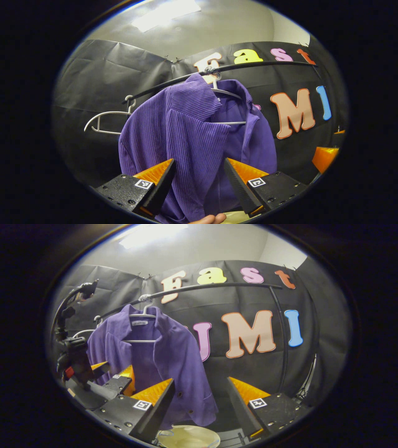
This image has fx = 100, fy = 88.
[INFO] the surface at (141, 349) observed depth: 11 inches
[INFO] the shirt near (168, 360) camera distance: 12 inches
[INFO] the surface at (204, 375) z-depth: 14 inches
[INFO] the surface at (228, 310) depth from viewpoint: 24 inches
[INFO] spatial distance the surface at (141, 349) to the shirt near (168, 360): 4 inches
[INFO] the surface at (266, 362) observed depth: 20 inches
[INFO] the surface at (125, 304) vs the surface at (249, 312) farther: the surface at (249, 312)
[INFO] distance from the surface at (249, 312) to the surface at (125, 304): 27 inches
